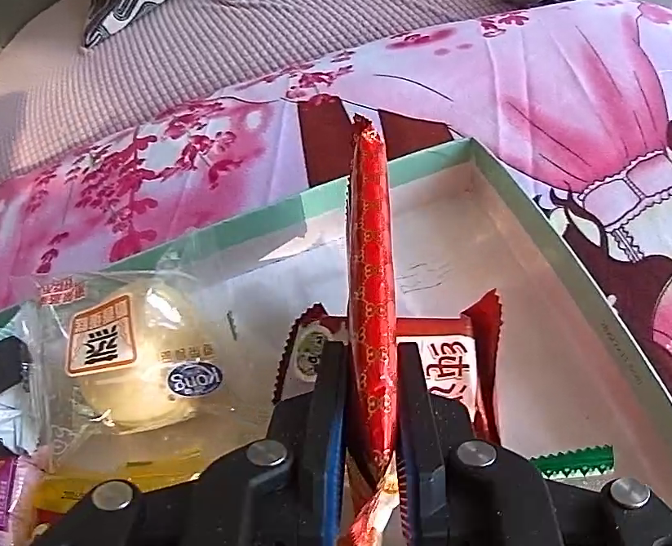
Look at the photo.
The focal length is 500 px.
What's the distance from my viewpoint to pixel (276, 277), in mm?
225
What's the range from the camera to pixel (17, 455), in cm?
16.3
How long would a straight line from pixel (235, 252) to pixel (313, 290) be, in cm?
4.0
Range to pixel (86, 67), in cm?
40.9
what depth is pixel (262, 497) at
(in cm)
7.3
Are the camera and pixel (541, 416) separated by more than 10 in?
no
